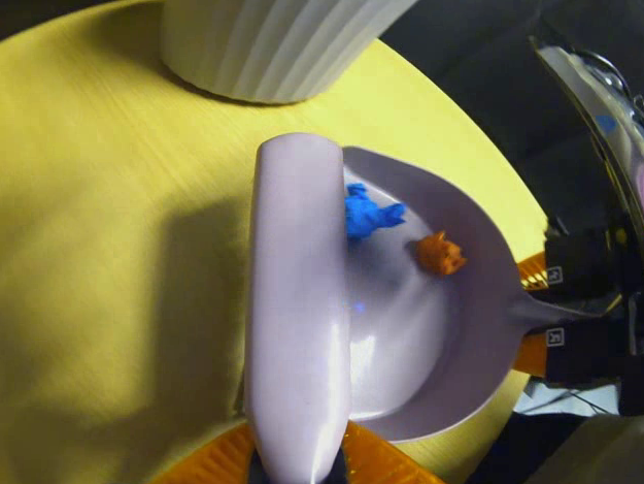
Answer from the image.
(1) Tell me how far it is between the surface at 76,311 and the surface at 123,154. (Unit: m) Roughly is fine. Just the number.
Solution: 0.11
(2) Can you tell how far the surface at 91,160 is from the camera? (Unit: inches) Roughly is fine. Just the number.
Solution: 7
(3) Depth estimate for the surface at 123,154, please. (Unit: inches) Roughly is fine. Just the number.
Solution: 7
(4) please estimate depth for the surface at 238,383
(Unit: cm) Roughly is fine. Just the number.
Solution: 16
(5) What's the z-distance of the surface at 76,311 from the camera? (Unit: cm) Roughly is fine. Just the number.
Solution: 14
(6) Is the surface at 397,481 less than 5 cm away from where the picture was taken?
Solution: no
